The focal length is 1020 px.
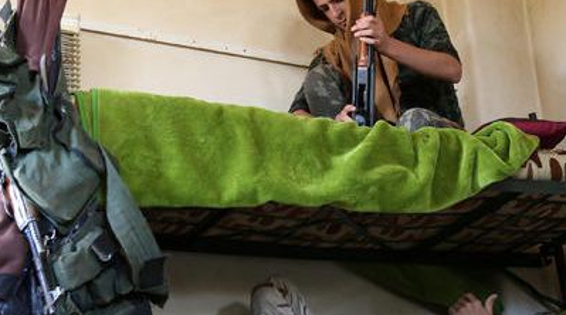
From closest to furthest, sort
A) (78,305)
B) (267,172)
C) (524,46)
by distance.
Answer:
(78,305), (267,172), (524,46)

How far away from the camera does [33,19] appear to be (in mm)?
2003

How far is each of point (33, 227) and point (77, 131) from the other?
0.63ft

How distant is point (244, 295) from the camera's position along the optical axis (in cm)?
283

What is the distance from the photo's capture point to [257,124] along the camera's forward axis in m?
2.18

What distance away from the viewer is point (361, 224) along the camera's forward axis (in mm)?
2652

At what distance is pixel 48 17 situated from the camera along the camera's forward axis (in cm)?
202

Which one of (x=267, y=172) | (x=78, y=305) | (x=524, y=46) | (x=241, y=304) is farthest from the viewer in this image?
(x=524, y=46)

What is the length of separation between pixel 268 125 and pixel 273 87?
3.16 ft

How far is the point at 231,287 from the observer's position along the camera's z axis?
2826 mm

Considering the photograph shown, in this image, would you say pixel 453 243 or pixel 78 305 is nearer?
pixel 78 305

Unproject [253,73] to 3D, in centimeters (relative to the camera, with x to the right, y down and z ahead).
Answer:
(-9, -26, 313)

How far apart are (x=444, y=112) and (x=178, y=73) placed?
789 millimetres

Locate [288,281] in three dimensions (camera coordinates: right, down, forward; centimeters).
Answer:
(1, 32, 261)

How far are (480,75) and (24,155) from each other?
198 cm

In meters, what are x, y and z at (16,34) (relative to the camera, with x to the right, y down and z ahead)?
(-0.51, -0.24, 2.00)

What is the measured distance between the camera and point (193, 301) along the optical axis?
9.06ft

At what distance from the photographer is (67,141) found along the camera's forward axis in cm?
189

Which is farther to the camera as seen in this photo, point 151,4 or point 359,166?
point 151,4

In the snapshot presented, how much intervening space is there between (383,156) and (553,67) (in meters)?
1.44

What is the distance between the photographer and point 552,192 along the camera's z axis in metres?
2.52

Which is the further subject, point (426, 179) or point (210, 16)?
point (210, 16)

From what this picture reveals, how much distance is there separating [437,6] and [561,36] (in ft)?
1.46
